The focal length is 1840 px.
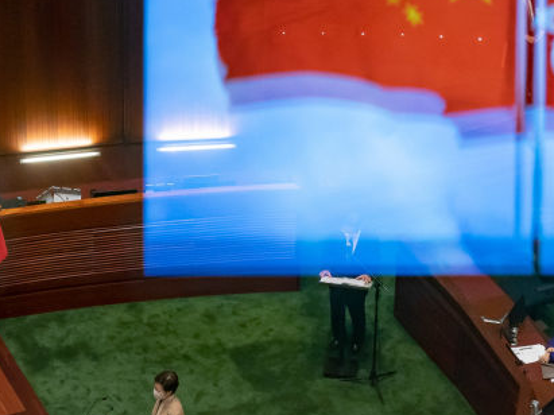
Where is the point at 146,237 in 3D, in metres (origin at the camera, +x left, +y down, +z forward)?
(0.87, 0.20, 12.20)

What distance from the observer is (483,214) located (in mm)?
13564

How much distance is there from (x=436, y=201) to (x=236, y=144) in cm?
154

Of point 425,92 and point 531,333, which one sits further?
point 425,92

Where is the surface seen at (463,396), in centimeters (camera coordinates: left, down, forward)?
(-114, 116, 1134)

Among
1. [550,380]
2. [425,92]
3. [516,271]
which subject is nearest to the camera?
[550,380]

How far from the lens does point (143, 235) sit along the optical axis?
40.0 feet

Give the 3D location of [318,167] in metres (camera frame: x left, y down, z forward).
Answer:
(-0.32, -0.30, 13.95)

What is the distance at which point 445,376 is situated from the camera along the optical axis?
455 inches

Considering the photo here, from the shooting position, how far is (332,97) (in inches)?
578

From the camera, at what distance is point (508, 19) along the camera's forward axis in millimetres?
15492

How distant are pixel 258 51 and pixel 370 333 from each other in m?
2.87

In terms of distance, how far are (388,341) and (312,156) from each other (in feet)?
8.15

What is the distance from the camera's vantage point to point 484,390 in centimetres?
1099

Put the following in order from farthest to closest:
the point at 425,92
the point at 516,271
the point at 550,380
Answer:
the point at 425,92 → the point at 516,271 → the point at 550,380

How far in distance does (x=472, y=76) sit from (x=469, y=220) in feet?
7.11

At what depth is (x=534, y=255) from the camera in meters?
13.0

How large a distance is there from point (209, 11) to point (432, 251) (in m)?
2.41

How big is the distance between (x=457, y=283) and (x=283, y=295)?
151cm

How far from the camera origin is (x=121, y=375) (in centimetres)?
1144

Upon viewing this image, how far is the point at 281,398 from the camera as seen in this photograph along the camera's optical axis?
11284 mm

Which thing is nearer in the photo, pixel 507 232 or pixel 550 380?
pixel 550 380
